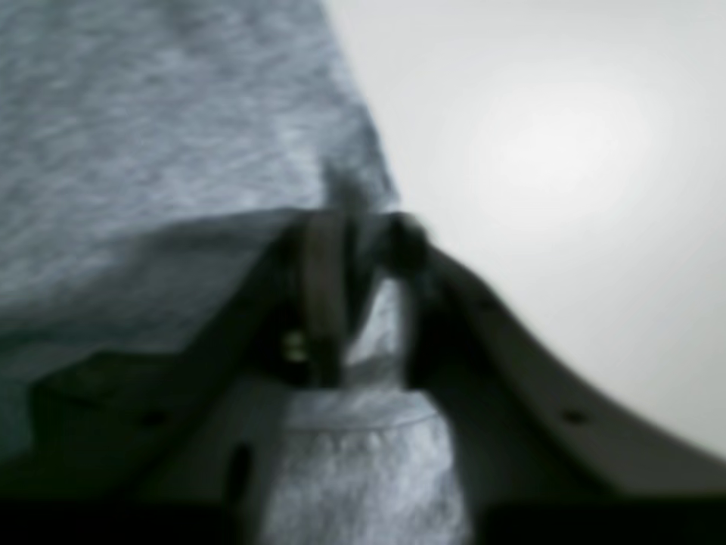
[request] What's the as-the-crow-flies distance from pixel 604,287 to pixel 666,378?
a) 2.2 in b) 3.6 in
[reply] a
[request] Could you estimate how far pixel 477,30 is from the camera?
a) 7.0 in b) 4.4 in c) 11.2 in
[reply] b
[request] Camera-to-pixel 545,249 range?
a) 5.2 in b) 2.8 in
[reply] a
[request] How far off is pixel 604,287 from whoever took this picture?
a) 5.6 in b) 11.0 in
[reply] a
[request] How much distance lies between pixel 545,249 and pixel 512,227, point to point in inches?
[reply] 0.6 in
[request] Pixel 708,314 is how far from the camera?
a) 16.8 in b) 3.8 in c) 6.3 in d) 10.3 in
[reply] c
